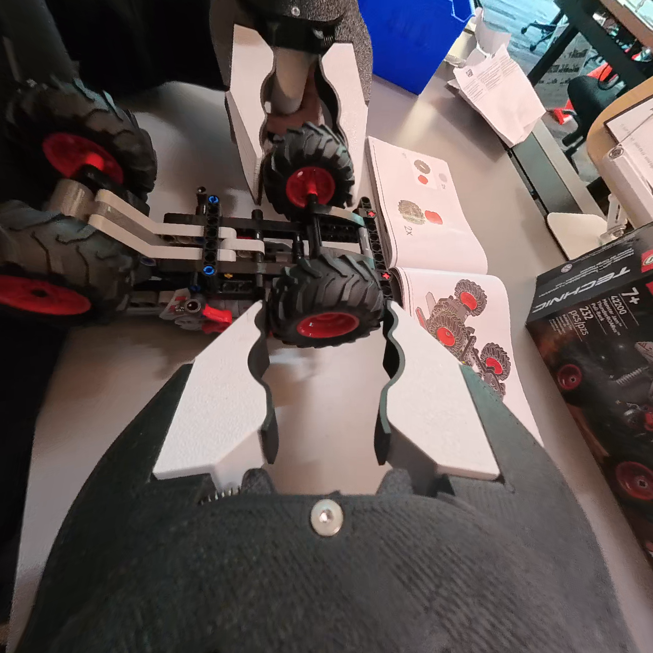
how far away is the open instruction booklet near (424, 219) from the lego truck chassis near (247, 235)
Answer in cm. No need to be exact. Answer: About 23 cm.
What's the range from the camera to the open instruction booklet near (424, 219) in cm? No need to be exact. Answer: About 32 cm.
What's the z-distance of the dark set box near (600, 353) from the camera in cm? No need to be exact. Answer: About 25 cm.
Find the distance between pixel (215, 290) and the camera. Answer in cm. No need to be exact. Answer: About 15 cm.
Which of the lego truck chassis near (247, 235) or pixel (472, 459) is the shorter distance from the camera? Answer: Pixel (472, 459).
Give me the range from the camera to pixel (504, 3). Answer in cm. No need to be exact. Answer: About 333 cm.
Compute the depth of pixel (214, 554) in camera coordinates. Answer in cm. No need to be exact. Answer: About 5 cm.
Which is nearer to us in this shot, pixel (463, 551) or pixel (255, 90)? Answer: Pixel (463, 551).
